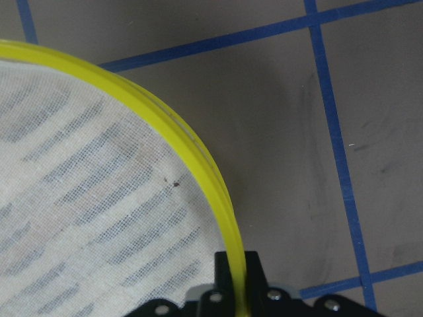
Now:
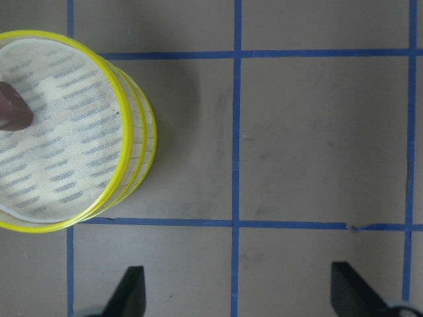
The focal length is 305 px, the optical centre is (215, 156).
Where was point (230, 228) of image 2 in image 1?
[360, 289]
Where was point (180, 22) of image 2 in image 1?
out of view
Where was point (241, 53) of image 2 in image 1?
[319, 16]
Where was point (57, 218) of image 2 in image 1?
out of view
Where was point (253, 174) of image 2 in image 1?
[377, 199]
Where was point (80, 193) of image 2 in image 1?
out of view
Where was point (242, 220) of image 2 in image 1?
[375, 272]
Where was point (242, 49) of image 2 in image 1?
[319, 10]
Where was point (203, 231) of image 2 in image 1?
hidden
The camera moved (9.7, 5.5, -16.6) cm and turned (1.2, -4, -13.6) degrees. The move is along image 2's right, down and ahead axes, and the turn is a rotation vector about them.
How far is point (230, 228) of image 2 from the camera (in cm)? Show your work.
Same point in image 1: (360, 289)
Lens distortion: small
With the camera's turn undone = (360, 289) rotated by (-1.2, 4, 13.6) degrees = (350, 336)
Parallax in x = 350 − 230 = 120 px
Pixels from centre = 350 − 215 = 135 px
Depth = (focal length × move right − pixels from centre × move ahead) ÷ parallax = (305 × 9.7 − 135 × (-16.6)) ÷ 120 = (2958.5 − (-2241)) ÷ 120 = 5199.5 ÷ 120 = 43.3 cm
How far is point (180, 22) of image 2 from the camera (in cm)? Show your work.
Same point in image 1: out of view, so can't triangulate
Depth ≈ 42.7 cm
